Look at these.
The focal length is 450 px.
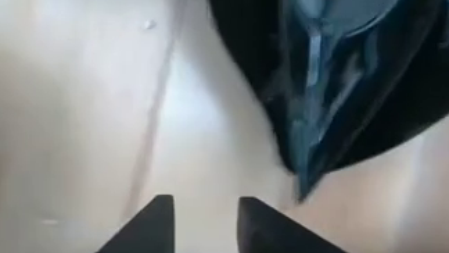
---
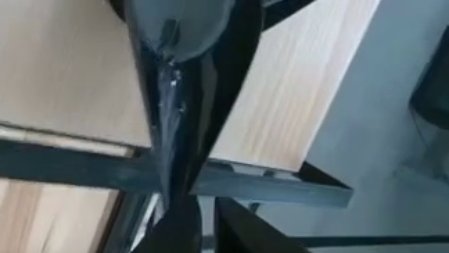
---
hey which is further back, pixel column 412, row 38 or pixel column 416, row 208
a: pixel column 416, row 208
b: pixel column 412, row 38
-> a
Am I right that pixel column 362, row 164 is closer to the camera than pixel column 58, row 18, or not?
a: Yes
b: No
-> b
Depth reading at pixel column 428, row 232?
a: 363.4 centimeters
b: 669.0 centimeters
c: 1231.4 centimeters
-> a
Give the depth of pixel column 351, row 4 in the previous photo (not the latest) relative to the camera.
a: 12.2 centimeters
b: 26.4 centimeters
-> a
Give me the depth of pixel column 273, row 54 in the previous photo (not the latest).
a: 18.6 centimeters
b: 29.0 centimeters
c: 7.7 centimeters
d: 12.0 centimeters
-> d
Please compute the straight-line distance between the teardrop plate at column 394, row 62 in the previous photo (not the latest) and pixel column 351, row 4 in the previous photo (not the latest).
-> 2.1 centimeters.
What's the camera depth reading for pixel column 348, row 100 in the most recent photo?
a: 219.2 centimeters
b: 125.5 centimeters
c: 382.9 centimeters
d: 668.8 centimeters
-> a
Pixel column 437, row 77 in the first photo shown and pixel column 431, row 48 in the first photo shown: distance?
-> 0.9 centimeters.
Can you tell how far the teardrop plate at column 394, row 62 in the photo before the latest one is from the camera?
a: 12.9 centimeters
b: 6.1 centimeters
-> a
